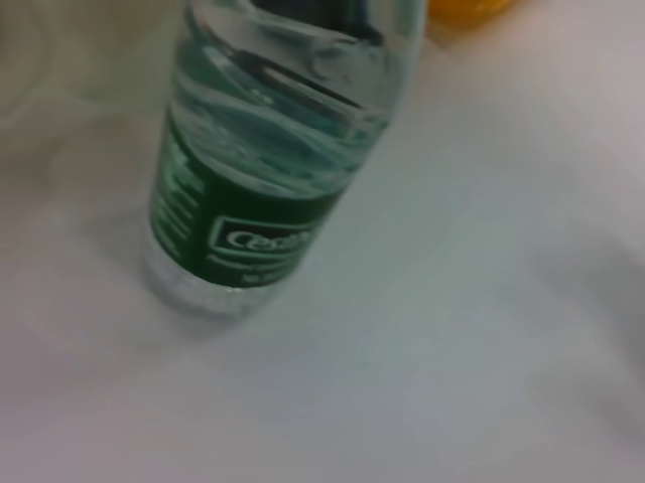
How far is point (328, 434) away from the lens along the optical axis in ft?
0.73

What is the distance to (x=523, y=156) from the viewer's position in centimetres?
34.5

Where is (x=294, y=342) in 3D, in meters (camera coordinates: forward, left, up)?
(0.237, 0.008, -0.038)

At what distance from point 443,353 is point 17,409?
0.16 meters

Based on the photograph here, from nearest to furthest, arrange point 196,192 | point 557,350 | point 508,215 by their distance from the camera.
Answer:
point 196,192
point 557,350
point 508,215

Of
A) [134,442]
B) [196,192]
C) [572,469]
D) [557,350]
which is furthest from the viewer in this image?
[557,350]

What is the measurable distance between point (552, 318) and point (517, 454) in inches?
2.84

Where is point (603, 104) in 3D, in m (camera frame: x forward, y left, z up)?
(0.402, -0.186, 0.091)

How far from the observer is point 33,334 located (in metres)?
0.21

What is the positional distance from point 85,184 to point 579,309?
230 millimetres

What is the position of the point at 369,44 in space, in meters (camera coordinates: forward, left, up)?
(0.138, -0.012, 0.045)

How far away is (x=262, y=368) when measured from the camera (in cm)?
22.7

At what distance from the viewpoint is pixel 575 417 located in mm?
262

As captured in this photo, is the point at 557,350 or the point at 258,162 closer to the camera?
the point at 258,162

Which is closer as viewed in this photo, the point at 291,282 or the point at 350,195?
the point at 291,282

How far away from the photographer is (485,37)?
0.40 meters

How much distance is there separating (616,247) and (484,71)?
0.13 m

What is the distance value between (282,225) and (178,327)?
0.07 metres

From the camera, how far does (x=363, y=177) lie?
0.30 meters

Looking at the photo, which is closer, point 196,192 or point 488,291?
point 196,192

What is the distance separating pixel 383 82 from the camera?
0.15 meters

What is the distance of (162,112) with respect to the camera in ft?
0.91
